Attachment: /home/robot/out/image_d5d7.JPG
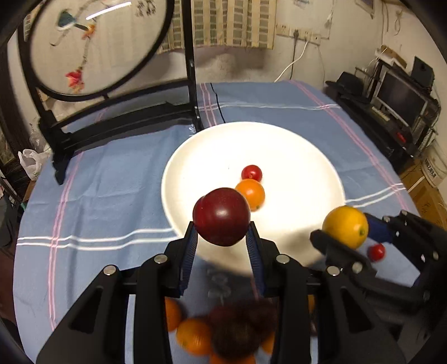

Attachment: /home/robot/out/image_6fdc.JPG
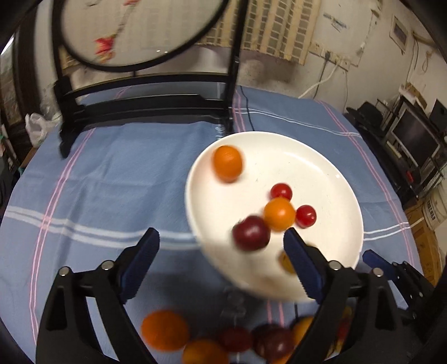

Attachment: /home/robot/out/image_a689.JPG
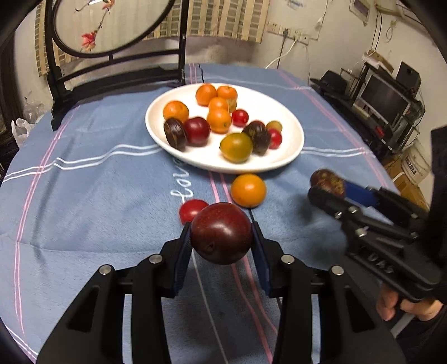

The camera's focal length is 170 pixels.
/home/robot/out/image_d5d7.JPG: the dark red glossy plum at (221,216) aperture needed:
3.8 centimetres
